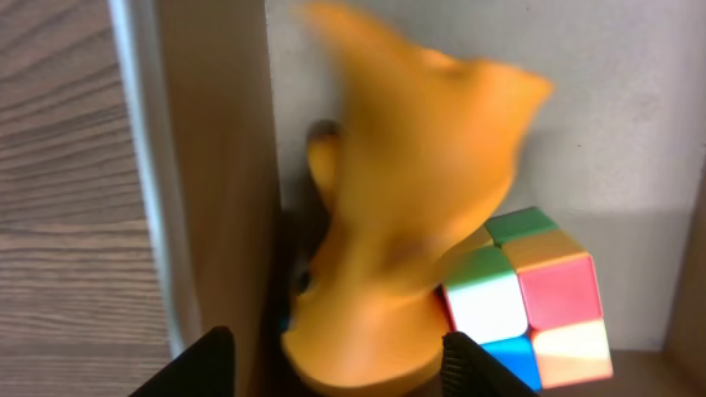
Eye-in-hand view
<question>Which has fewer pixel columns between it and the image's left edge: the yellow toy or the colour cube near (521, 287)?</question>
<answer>the yellow toy</answer>
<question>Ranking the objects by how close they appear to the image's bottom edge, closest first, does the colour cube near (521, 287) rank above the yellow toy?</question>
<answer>yes</answer>
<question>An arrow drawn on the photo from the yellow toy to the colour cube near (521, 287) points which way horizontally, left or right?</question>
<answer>right</answer>
